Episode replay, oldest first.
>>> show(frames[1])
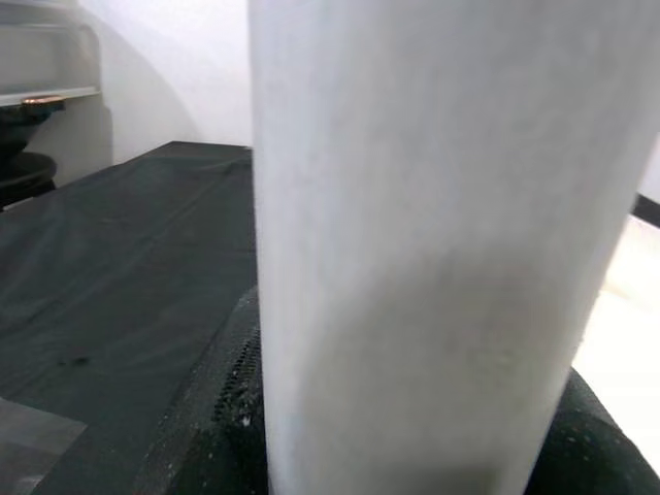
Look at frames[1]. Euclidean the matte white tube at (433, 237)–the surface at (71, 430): 9.0 inches.
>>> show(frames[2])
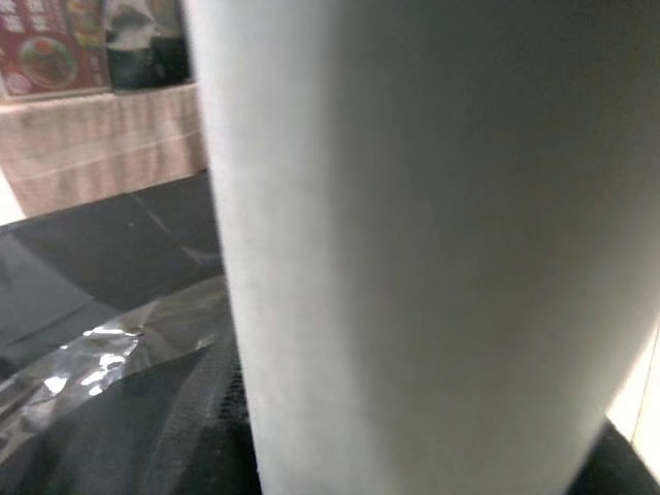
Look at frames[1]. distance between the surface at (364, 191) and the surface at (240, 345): 1.3 inches.
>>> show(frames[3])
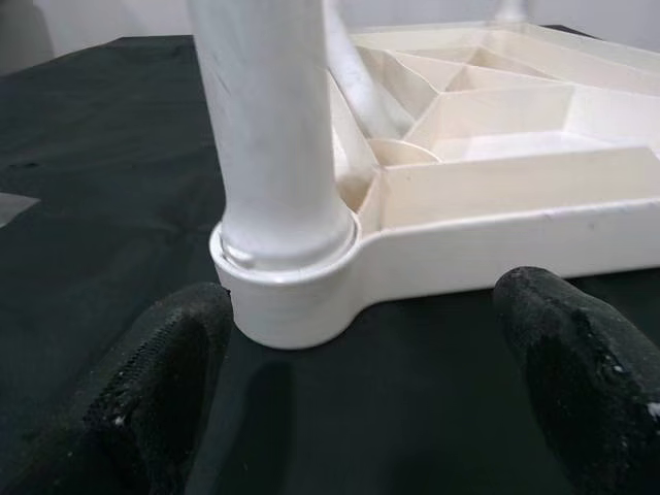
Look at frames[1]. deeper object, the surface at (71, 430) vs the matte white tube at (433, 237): The surface at (71, 430).
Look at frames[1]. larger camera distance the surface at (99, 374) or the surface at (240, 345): The surface at (99, 374).
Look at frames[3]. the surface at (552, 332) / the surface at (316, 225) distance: 3.0 inches.
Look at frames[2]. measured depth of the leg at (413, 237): 1.9 inches.
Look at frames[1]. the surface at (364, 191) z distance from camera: 1.9 inches.
